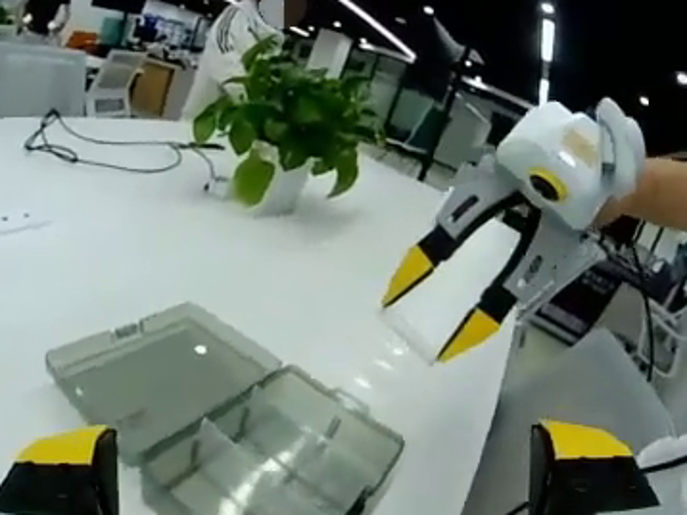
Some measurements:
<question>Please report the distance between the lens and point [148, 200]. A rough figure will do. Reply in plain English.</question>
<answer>Looking through the camera, point [148, 200] is about 60 cm away.</answer>
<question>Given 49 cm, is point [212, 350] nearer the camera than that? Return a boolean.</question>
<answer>true</answer>
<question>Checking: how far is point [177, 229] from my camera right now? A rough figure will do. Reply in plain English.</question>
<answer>The z-distance from the camera to point [177, 229] is 56 cm.</answer>
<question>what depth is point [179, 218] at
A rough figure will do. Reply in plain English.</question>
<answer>The distance between the lens and point [179, 218] is 59 cm.</answer>
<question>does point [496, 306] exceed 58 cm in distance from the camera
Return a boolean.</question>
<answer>false</answer>
